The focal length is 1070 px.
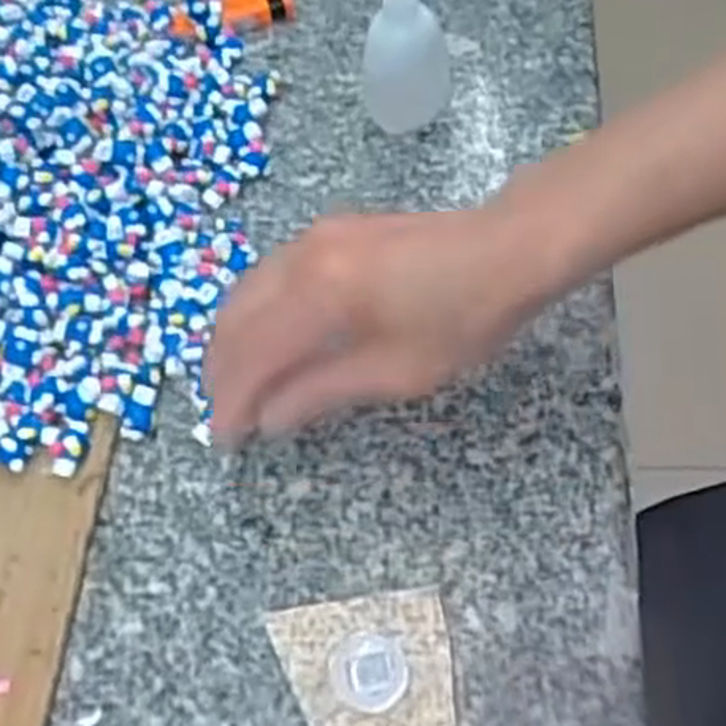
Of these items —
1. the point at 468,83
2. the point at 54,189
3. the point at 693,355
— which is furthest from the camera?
the point at 693,355

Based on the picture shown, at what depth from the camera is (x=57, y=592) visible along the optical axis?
40.9 centimetres

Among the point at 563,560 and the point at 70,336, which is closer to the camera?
the point at 563,560

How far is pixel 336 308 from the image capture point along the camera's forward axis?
36.4 cm

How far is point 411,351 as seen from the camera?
14.76 inches

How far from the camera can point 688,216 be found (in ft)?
1.256

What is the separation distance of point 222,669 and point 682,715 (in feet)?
0.680

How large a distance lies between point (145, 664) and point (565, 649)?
0.498 ft

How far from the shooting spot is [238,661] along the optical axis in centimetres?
39.7

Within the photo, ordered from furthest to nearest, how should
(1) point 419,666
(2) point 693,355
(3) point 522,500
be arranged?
(2) point 693,355, (3) point 522,500, (1) point 419,666

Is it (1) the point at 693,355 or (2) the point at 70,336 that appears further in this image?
(1) the point at 693,355

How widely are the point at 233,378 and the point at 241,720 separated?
0.397 ft

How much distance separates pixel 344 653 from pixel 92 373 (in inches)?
6.19

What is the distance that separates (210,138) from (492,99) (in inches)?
5.68

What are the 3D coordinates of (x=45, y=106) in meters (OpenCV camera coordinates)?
(-0.149, -0.120, 0.494)

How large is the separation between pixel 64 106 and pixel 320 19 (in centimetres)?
16.2

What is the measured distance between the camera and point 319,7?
1.942 feet

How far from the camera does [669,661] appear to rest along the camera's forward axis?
48.5cm

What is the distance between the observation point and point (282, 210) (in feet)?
1.677

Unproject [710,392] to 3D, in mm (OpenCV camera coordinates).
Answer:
(208, 17, 645)

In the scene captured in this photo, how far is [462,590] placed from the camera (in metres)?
0.402

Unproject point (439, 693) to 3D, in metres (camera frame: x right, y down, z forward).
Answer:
(0.026, 0.112, 0.377)

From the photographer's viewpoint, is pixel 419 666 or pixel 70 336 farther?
pixel 70 336
